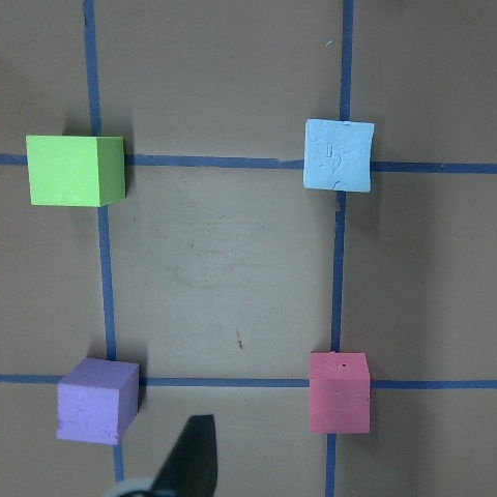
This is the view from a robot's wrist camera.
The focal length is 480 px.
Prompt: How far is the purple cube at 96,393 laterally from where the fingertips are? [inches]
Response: Left 9.1 inches

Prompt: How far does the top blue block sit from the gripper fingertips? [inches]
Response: Roughly 11.7 inches

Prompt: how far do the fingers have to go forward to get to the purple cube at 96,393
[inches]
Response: Roughly 11.3 inches

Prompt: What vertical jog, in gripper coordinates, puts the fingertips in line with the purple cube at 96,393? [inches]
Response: Down 4.5 inches

